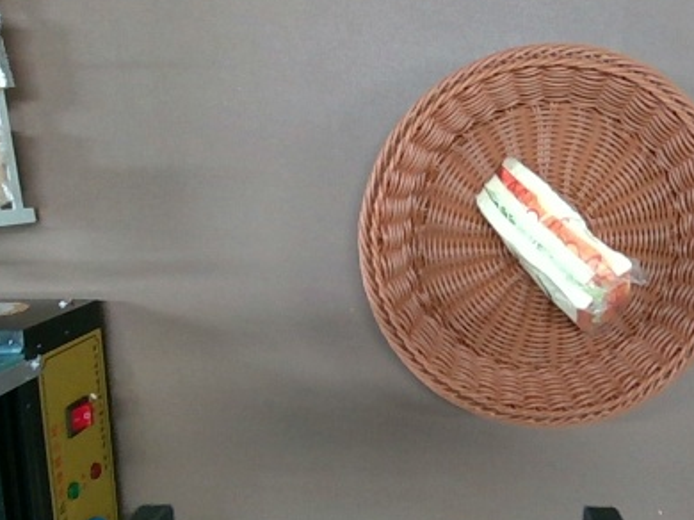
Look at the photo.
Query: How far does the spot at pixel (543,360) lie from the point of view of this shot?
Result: approximately 22.4 inches
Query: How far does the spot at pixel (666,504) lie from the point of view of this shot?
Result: approximately 22.9 inches
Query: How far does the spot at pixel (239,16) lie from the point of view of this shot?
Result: approximately 22.9 inches
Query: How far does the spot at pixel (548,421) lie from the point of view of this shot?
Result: approximately 20.9 inches
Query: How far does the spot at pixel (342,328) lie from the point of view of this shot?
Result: approximately 23.7 inches
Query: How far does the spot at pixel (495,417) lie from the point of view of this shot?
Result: approximately 21.2 inches
